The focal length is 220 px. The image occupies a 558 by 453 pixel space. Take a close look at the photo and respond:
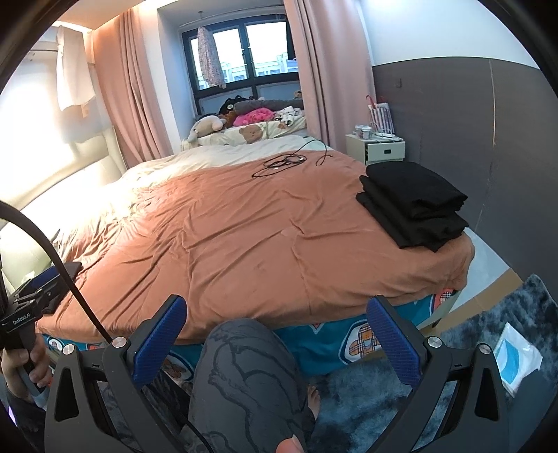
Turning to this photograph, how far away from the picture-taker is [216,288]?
15.01 inches

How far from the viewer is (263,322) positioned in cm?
34.8

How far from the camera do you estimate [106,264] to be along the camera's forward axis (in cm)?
49.4

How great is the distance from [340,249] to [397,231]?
130 mm

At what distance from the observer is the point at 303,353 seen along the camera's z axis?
418mm

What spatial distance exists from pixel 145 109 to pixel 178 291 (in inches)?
55.14

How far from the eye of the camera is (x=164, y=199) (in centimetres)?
79.5

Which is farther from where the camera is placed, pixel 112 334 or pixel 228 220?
pixel 228 220

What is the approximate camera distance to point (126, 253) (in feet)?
1.72

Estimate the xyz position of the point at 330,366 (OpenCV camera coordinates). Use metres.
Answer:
(0.123, 0.293, 0.431)

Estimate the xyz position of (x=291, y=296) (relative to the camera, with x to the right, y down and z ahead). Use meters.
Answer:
(0.025, 0.096, 0.352)

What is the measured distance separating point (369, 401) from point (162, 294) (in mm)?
575

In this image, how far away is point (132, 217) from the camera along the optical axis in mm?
715

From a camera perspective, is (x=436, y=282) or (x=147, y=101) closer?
(x=436, y=282)

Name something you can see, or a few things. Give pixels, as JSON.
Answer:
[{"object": "plastic bag", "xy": [516, 359]}, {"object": "blue shaggy rug", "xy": [488, 330]}, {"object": "white nightstand", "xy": [376, 148]}]

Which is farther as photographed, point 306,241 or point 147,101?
point 147,101

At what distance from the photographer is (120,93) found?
1.00 metres

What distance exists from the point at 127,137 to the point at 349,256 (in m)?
1.60
